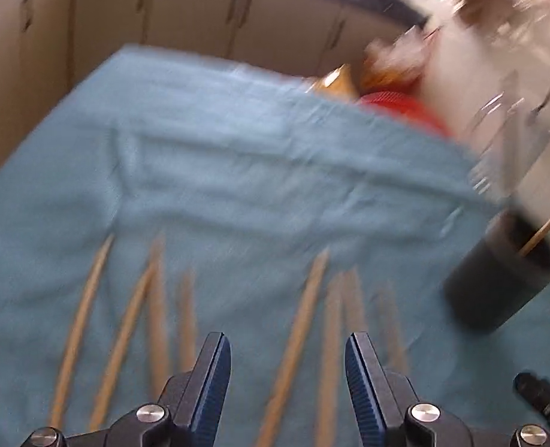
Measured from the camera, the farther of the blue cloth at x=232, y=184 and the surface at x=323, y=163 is the surface at x=323, y=163.
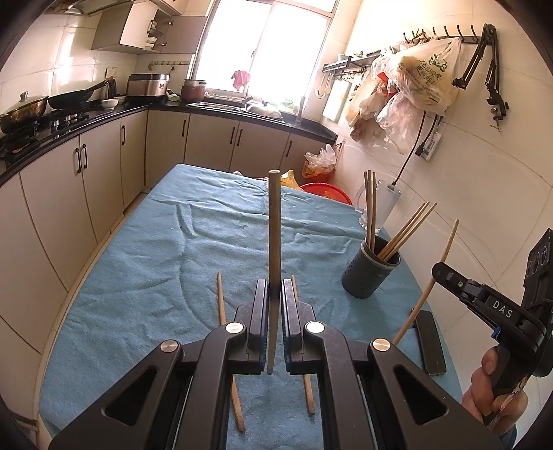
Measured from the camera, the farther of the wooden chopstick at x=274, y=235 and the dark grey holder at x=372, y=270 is the dark grey holder.
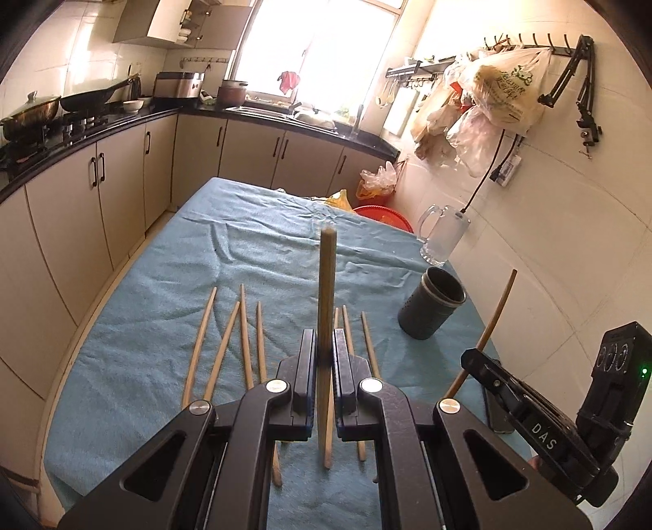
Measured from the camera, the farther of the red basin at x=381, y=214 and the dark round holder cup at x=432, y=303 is the red basin.
